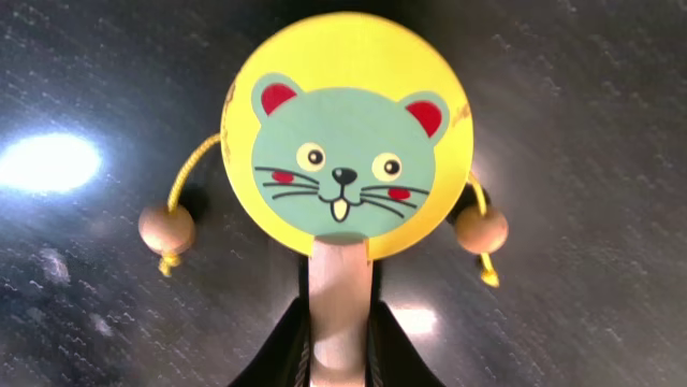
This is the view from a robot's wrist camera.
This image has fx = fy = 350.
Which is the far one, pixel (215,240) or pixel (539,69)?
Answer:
pixel (215,240)
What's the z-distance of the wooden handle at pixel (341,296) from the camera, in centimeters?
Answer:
8.1
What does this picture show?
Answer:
A yellow round rattle drum with a cartoon animal face, two beads on yellow cords and a wooden handle, seen above a dark, shiny speckled surface with black gripper fingers at the bottom edge.
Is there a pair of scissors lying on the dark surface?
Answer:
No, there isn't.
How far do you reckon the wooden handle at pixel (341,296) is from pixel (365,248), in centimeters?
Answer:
1.2
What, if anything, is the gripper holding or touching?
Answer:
The gripper's black fingers are at the wooden handle of the rattle drum.
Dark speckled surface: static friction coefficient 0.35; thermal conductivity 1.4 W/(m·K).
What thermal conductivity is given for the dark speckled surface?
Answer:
1.4 W/(m·K)
